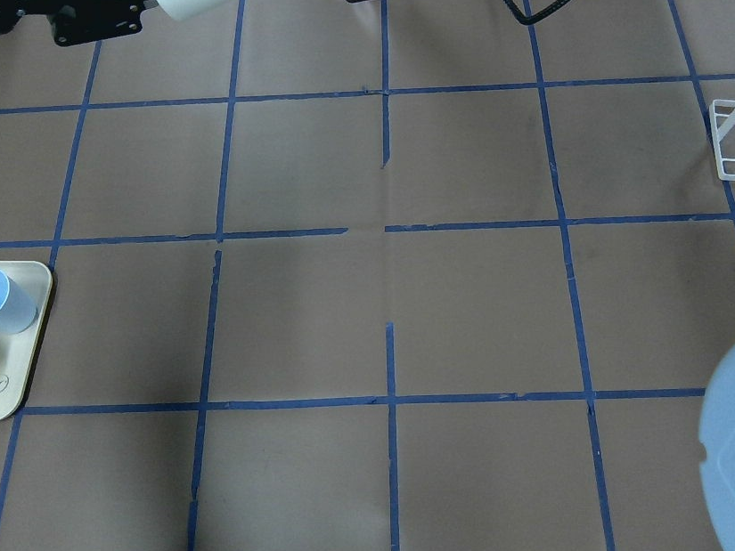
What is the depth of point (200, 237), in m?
0.90
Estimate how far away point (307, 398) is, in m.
0.79
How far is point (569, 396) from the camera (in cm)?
77.4
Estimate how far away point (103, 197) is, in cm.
93.7
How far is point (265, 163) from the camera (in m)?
0.94
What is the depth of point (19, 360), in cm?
83.1
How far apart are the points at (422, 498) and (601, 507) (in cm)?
20.7
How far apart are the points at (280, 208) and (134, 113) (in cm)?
30.2
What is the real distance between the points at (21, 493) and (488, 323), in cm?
62.1
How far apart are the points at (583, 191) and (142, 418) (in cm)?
67.4
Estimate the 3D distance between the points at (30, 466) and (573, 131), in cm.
86.8
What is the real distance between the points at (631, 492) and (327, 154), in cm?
60.4
